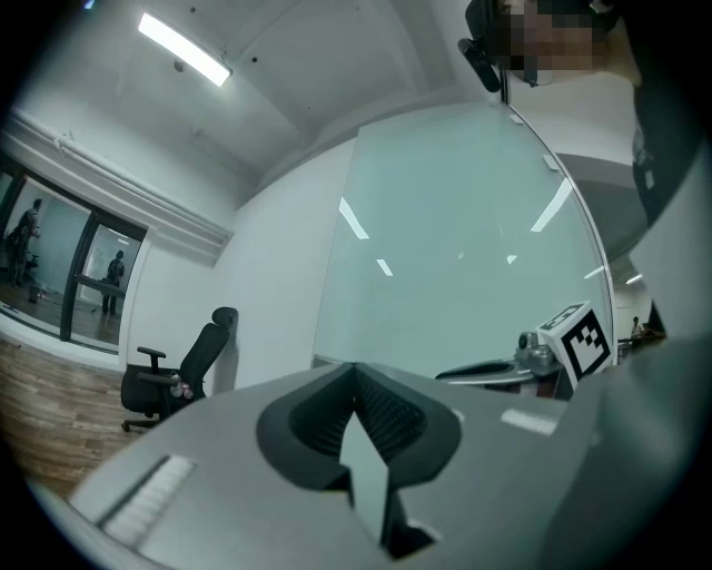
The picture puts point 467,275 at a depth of 36.8 cm.
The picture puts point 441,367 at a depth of 34.0 cm.
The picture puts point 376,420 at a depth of 7.7 cm.
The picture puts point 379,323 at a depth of 45.5 cm.
